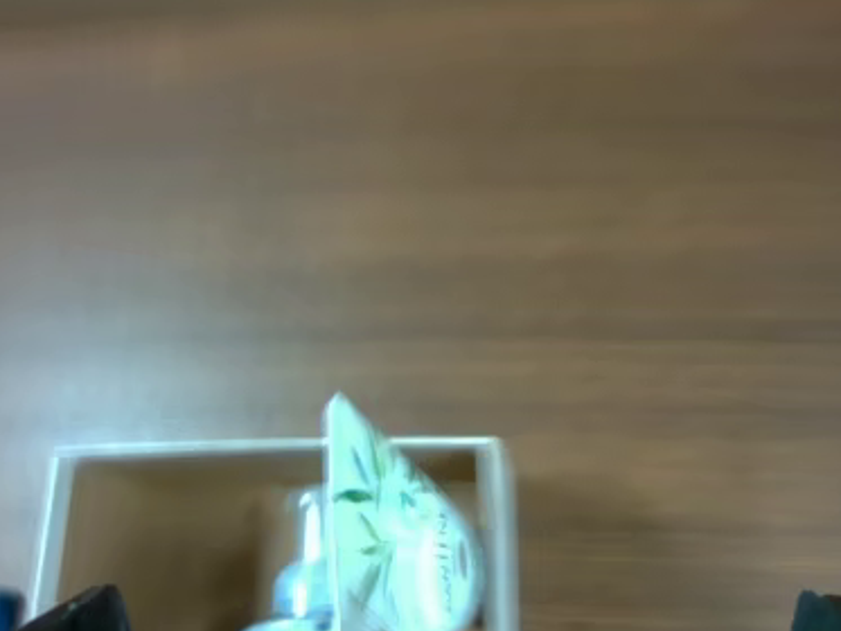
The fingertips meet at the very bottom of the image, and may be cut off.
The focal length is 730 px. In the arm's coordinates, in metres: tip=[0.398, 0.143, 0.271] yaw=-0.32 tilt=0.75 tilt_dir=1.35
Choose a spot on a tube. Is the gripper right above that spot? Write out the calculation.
Tube: at (393, 562)
Where the gripper would land: (534, 606)
Gap right in the image: about -0.037 m
Gap up in the image: about 0.013 m
Image right, in the arm's axes = (cos(yaw), sin(yaw)) = (cos(-0.32), sin(-0.32)) = (0.949, -0.315)
Image up, in the arm's axes = (-sin(yaw), cos(yaw)) = (0.315, 0.949)
Move = gap right * image right + gap up * image up = -0.037 * (0.949, -0.315) + 0.013 * (0.315, 0.949) = (-0.031, 0.024) m
Target = tip + move = (0.398, 0.143) + (-0.031, 0.024) = (0.367, 0.167) m
Length of the move = sqrt((-0.031)^2 + 0.024^2) = 0.039 m
Lined up (within 0.02 m)? 0.039 >= 0.02, so no
